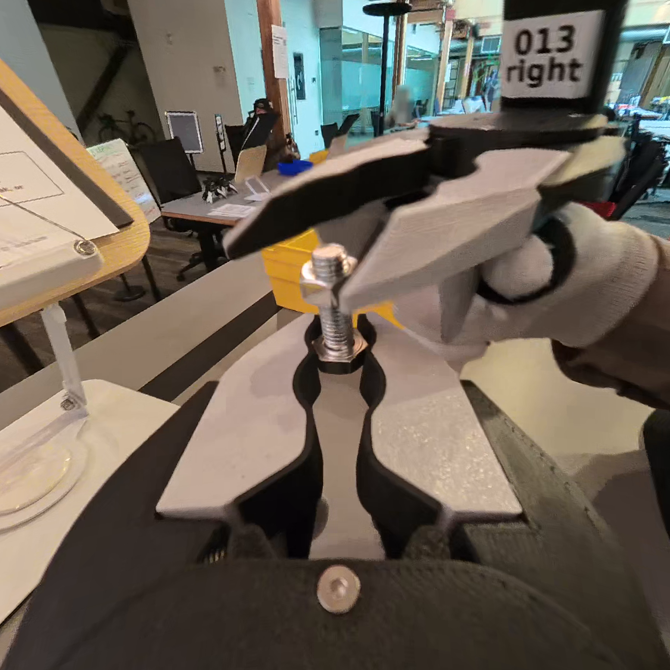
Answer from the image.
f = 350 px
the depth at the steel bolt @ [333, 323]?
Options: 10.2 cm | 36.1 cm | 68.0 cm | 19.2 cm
10.2 cm
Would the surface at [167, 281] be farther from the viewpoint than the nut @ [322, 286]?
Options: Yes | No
Yes
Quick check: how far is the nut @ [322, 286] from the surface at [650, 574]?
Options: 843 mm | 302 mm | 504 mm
302 mm
